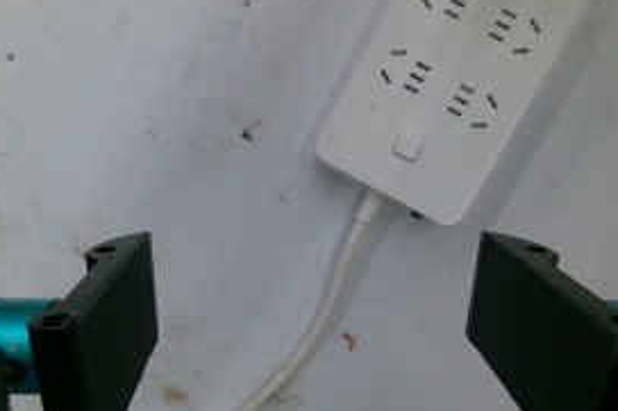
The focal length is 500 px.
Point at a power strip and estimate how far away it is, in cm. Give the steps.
Pixel: (466, 44)
Endpoints: (376, 33), (522, 111)
Apparent size = √((522 - 376)² + (111 - 33)²) = 166 px
True size ≈ 8.4 cm
Depth = focal length × true size / apparent size = 500 × 8.4 / 166 = 25.3 cm
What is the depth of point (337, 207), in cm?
28.8
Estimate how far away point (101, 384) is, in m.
0.082
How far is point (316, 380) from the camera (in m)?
0.296
